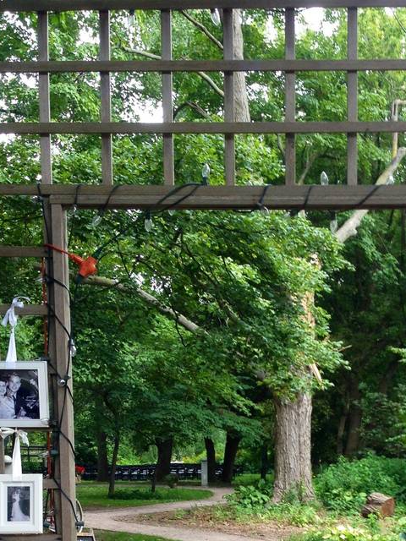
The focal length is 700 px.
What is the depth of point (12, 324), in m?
2.719
